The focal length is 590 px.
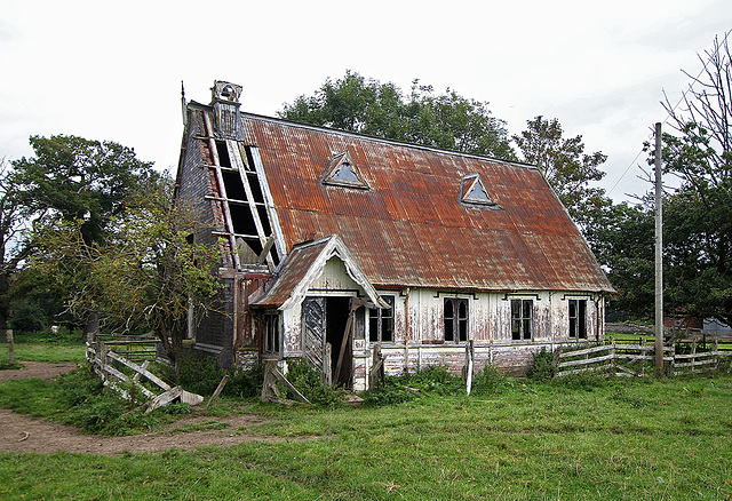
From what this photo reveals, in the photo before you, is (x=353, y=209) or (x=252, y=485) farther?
(x=353, y=209)

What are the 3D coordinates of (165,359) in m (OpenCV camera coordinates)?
(-7.05, 3.84, 20.80)

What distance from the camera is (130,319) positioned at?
16.1 m

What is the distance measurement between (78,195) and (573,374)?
33.0 m

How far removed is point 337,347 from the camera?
1831 cm

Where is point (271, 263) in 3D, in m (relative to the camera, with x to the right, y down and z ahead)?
(-2.75, 0.38, 17.25)

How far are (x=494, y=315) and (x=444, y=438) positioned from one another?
1039 cm

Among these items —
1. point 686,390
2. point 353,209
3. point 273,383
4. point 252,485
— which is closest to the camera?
point 252,485

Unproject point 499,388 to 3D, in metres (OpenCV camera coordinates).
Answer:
(3.92, 4.06, 17.44)

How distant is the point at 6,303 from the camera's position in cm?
3969

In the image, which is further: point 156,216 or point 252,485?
point 156,216

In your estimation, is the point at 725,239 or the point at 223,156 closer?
the point at 223,156

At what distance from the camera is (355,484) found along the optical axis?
26.8ft

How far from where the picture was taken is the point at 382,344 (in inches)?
709

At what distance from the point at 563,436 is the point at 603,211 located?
21854 mm

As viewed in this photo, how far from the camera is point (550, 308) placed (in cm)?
2227

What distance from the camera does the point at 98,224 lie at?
4041 cm

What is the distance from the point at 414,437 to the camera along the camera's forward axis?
10.8m

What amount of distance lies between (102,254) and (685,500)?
14.5 meters

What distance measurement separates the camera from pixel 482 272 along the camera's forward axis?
20.8 m

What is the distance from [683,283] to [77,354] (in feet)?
94.8

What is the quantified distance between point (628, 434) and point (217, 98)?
53.8ft

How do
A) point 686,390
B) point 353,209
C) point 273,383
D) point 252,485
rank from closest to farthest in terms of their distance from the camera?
point 252,485 < point 273,383 < point 686,390 < point 353,209
